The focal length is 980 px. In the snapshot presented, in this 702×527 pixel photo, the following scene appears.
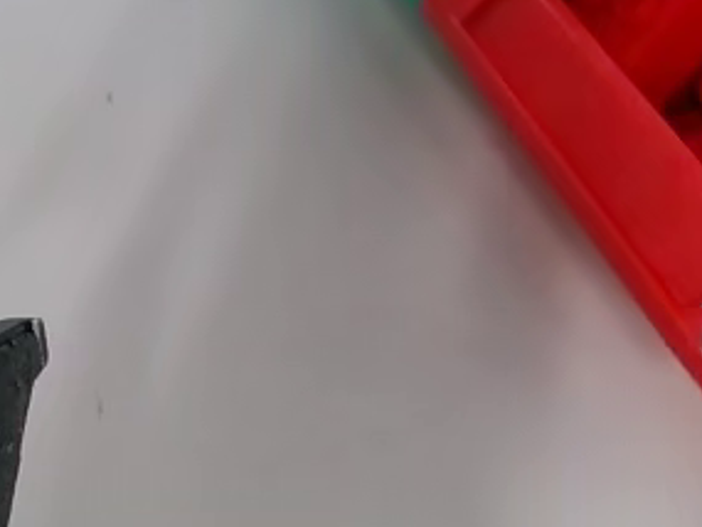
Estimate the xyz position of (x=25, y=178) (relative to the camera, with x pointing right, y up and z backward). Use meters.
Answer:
(-0.082, 0.022, -0.245)

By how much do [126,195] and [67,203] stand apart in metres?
0.015

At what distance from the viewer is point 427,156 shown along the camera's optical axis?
260 millimetres

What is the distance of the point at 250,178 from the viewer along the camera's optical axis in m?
0.250

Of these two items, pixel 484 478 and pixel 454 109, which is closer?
pixel 484 478

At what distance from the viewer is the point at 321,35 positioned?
0.927ft

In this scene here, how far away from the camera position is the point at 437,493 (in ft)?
0.672

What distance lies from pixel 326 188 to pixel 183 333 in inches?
2.18

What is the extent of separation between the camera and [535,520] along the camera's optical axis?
0.203m

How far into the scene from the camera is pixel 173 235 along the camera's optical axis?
0.238 m

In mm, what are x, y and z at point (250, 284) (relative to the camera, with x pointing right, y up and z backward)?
(-24, -5, -232)

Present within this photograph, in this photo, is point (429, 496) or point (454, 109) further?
point (454, 109)

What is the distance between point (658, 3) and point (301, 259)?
0.103 m

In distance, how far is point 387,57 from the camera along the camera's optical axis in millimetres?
280

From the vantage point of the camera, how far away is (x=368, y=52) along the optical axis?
281 millimetres

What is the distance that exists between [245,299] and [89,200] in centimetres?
4.9

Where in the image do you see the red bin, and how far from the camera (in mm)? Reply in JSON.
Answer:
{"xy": [570, 97], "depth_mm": 228}
